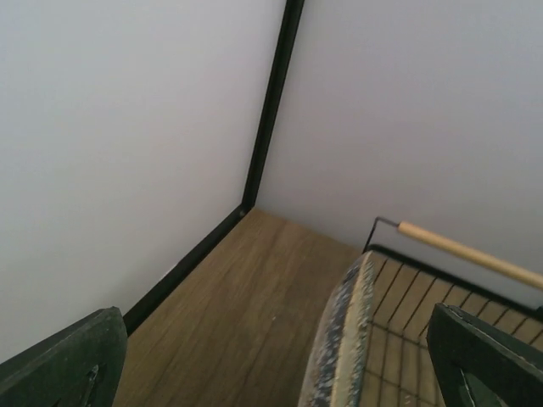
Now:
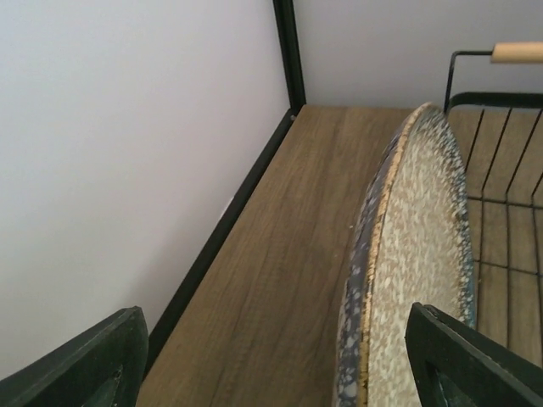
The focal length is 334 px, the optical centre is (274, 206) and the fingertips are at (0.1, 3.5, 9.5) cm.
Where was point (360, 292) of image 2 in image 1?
[339, 337]
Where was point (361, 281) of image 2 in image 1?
[340, 331]
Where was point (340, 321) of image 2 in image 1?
[320, 354]
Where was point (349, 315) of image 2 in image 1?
[330, 348]
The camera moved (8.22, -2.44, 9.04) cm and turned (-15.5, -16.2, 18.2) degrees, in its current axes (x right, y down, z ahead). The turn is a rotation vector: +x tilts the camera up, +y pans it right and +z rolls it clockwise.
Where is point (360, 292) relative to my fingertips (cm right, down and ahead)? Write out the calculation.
Match in image 1: (339, 337)
Lens distortion: small
Without the rotation = (339, 337) rotated by (15.5, 16.2, -18.2) degrees = (464, 207)
Parallax in x = 464 - 360 = 104 px
Pixels from centre = 464 - 274 = 190 px
Depth = (focal length * move right - pixels from centre * move ahead) / parallax = (334 * 8.22 - 190 * 9.04) / 104 = (2745.48 - 1717.6) / 104 = 1027.88 / 104 = 9.9 cm
Right of the camera = (x - centre x) * depth / focal length = (360 - 274) * 9.9 / 334 = 2.5 cm
Down from the camera = (y - centre y) * depth / focal length = (292 - 206) * 9.9 / 334 = 2.5 cm
From the fingertips = (right, down, depth) - fingertips = (2.5, 2.5, 9.9) - (0.1, 3.5, 9.5) = (2.4, -1.0, 0.4) cm
If I closed now, would that point be between the fingertips? maybe
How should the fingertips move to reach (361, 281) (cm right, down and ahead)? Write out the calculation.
Match in image 1: (340, 331)
Lens distortion: small
Without the rotation = (340, 331) rotated by (15.5, 16.2, -18.2) degrees = (464, 201)
Parallax in x = 464 - 361 = 103 px
Pixels from centre = 464 - 274 = 190 px
Depth = (focal length * move right - pixels from centre * move ahead) / parallax = (334 * 8.22 - 190 * 9.04) / 103 = (2745.48 - 1717.6) / 103 = 1027.88 / 103 = 10.0 cm
Right of the camera = (x - centre x) * depth / focal length = (361 - 274) * 10.0 / 334 = 2.6 cm
Down from the camera = (y - centre y) * depth / focal length = (281 - 206) * 10.0 / 334 = 2.2 cm
From the fingertips = (right, down, depth) - fingertips = (2.6, 2.2, 10.0) - (0.1, 3.5, 9.5) = (2.5, -1.3, 0.5) cm
If I closed now, would that point be between the fingertips? maybe
